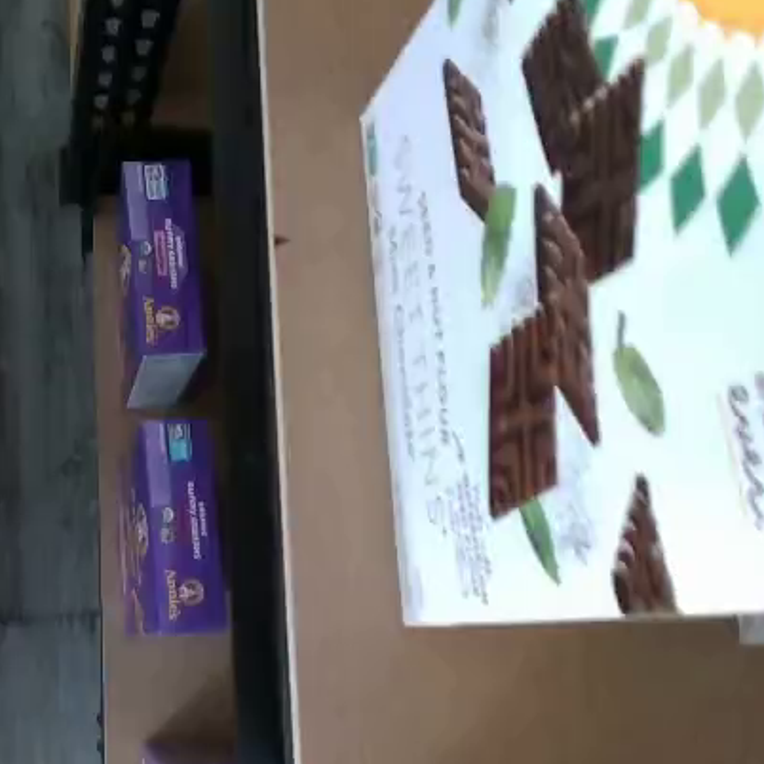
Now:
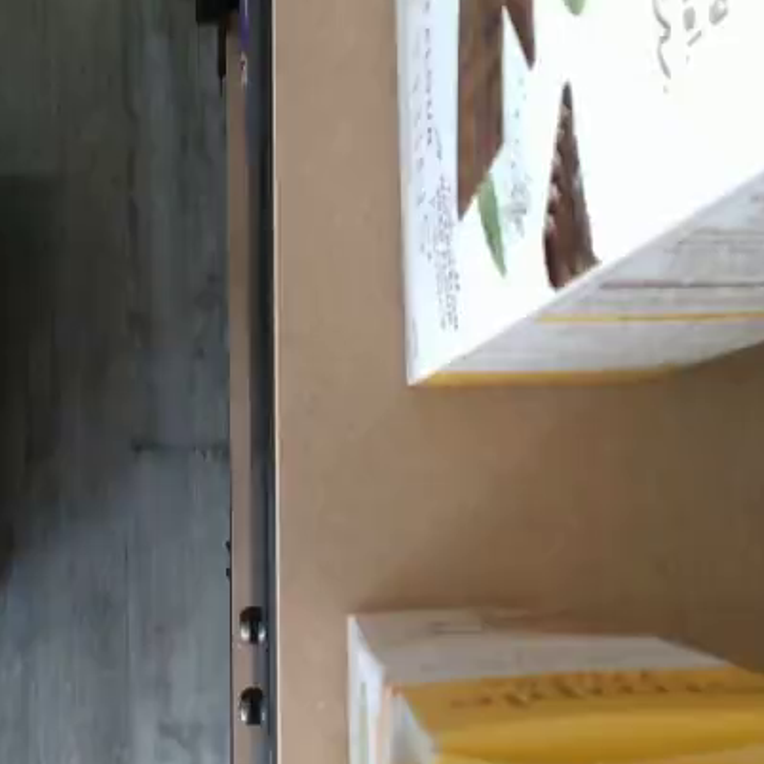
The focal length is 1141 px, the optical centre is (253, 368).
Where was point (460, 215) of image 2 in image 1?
[494, 516]
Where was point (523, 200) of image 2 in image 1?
[585, 538]
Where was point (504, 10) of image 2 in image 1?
[556, 389]
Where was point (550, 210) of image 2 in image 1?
[621, 557]
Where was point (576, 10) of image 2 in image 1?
[653, 431]
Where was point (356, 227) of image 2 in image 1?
[354, 489]
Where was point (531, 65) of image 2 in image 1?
[594, 444]
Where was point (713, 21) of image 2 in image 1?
out of view
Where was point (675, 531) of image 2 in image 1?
[629, 746]
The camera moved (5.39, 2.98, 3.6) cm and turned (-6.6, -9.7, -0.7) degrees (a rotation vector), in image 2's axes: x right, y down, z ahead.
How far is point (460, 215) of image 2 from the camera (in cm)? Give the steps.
Same point in image 1: (494, 516)
Lens distortion: small
With the camera's turn undone = (494, 516) rotated by (6.6, 9.7, 0.7) degrees = (701, 392)
Disparity in x = 701 - 460 = 241 px
Pixels from centre = 701 - 253 = 448 px
Depth = (focal length * move right - pixels from centre * move ahead) / disparity = (1141 * 5.39 - 448 * 3.6) / 241 = (6149.99 - 1612.8) / 241 = 4537.19 / 241 = 18.8 cm
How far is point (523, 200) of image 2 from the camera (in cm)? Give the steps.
Same point in image 1: (585, 538)
Lens distortion: small
With the camera's turn undone = (585, 538) rotated by (6.6, 9.7, 0.7) degrees = (801, 417)
Disparity in x = 801 - 523 = 278 px
Pixels from centre = 801 - 253 = 548 px
Depth = (focal length * move right - pixels from centre * move ahead) / disparity = (1141 * 5.39 - 548 * 3.6) / 278 = (6149.99 - 1972.8) / 278 = 4177.19 / 278 = 15.0 cm
